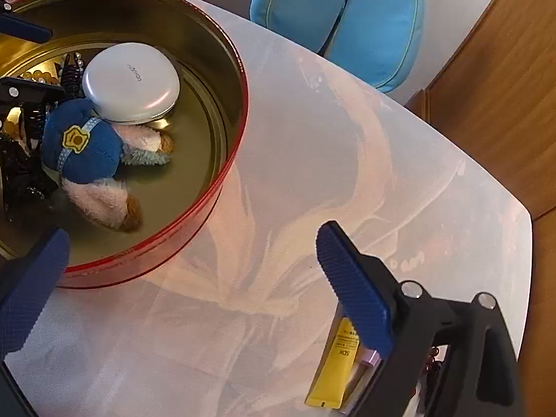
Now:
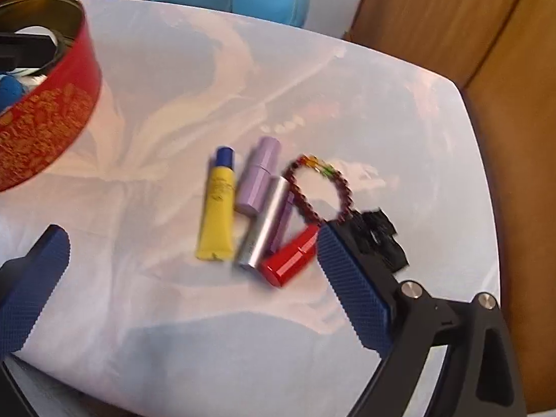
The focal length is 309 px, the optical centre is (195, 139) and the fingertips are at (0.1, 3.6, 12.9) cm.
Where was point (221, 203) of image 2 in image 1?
[345, 357]
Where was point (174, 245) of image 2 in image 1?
[287, 391]
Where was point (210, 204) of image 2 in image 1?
[333, 354]
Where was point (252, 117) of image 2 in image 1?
[385, 247]
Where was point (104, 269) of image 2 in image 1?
[209, 409]
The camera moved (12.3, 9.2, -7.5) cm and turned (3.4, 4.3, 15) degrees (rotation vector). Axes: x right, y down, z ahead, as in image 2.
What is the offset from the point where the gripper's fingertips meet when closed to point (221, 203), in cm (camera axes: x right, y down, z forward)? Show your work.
Same point in image 1: (345, 357)
Lens distortion: too large to triangulate
Depth by eye ≈ 24.8 cm
Right of the camera ≈ 2.2 cm
Down from the camera ≈ 5.3 cm
From the fingertips = (right, down, depth) − fingertips = (2.2, 5.3, 24.8) − (0.1, 3.6, 12.9) = (2.1, 1.7, 11.9) cm
If I closed now, would that point be between the fingertips? no
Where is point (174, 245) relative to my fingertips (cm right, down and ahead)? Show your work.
Same point in image 1: (287, 391)
Lens distortion: too large to triangulate
Depth by eye ≈ 24.0 cm
Right of the camera ≈ -1.7 cm
Down from the camera ≈ 8.6 cm
From the fingertips = (right, down, depth) − fingertips = (-1.7, 8.6, 24.0) − (0.1, 3.6, 12.9) = (-1.8, 5.0, 11.1) cm
If I closed now, would that point be between the fingertips? no
